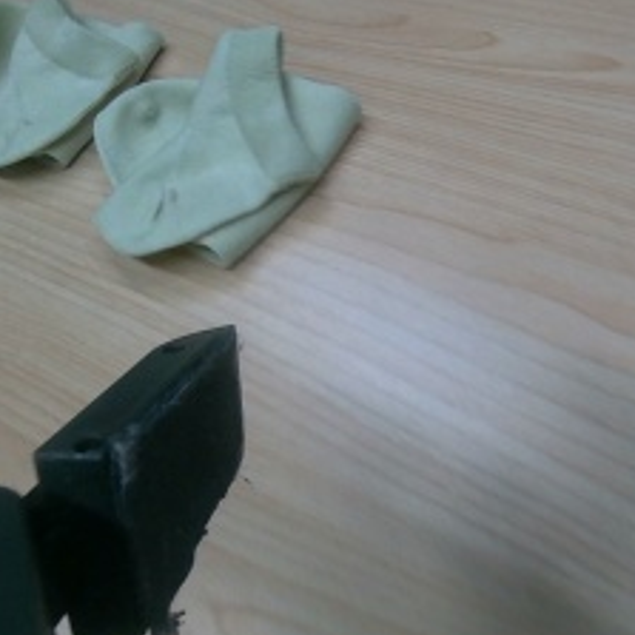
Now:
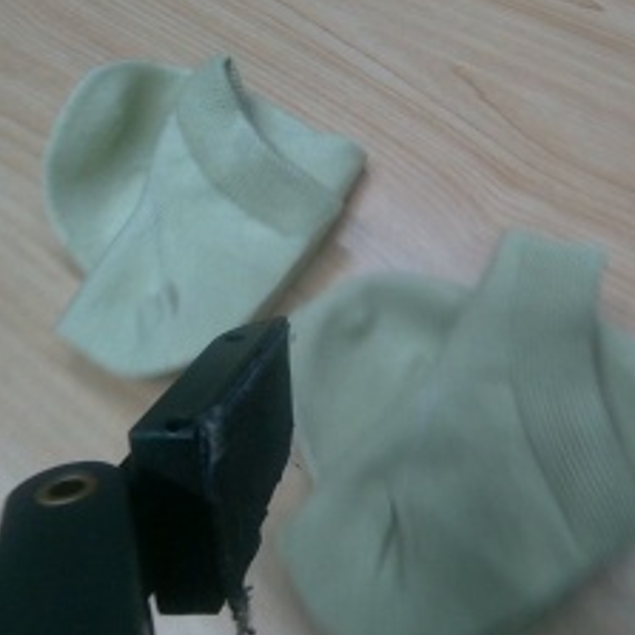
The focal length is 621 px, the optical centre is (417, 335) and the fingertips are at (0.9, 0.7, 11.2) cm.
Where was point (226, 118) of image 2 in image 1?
[57, 20]
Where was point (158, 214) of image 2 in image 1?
[17, 87]
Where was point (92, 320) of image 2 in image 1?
out of view
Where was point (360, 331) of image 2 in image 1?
[149, 118]
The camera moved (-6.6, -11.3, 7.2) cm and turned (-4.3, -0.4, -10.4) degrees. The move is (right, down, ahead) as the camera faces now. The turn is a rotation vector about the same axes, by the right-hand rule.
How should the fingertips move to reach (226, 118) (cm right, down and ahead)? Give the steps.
Match in image 1: (57, 20)
Lens distortion: small
Corrected for the turn = (57, 20) rotated by (4.3, 0.4, 10.4) degrees = (116, -103)
Parallax in y = -103 - 118 = -221 px
Pixels from centre = -103 - 335 = -438 px
Depth = (focal length * move down - pixels from centre * move ahead) / parallax = (621 * (-11.3) - (-438) * 7.2) / (-221) = (-7017.3 - (-3153.6)) / (-221) = -3863.7 / (-221) = 17.5 cm
Right of the camera = (x - centre x) * depth / focal length = (226 - 417) * 17.5 / 621 = -5.4 cm
Down from the camera = (y - centre y) * depth / focal length = (118 - 335) * 17.5 / 621 = -6.1 cm
From the fingertips = (right, down, depth) - fingertips = (-5.4, -6.1, 17.5) - (0.9, 0.7, 11.2) = (-6.3, -6.8, 6.3) cm
Would closing now pinch that exact spot? no
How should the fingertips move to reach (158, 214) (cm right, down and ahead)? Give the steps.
Match in image 1: (17, 87)
Lens distortion: small
Corrected for the turn = (17, 87) rotated by (4.3, 0.4, 10.4) degrees = (65, -39)
Parallax in y = -39 - 214 = -253 px
Pixels from centre = -39 - 335 = -374 px
Depth = (focal length * move down - pixels from centre * move ahead) / parallax = (621 * (-11.3) - (-374) * 7.2) / (-253) = (-7017.3 - (-2692.8)) / (-253) = -4324.5 / (-253) = 17.1 cm
Right of the camera = (x - centre x) * depth / focal length = (158 - 417) * 17.1 / 621 = -7.1 cm
Down from the camera = (y - centre y) * depth / focal length = (214 - 335) * 17.1 / 621 = -3.3 cm
From the fingertips = (right, down, depth) - fingertips = (-7.1, -3.3, 17.1) - (0.9, 0.7, 11.2) = (-8.0, -4.0, 5.9) cm
Would closing now pinch that exact spot? no
